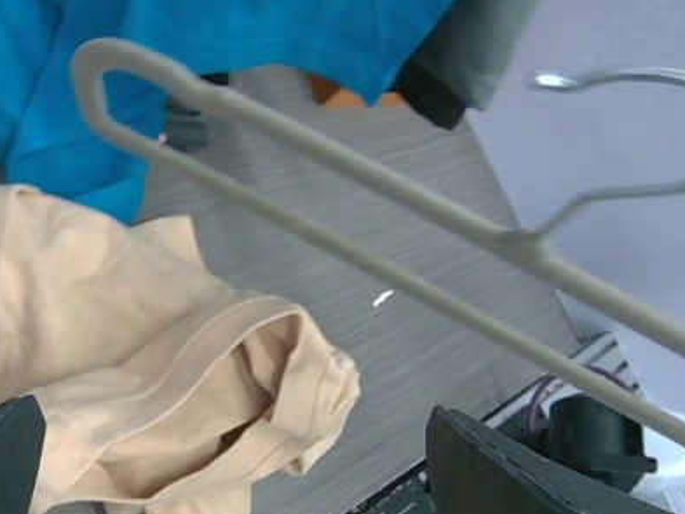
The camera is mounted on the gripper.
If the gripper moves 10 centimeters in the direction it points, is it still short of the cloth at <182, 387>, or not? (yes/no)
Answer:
Yes
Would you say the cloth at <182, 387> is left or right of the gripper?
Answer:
left
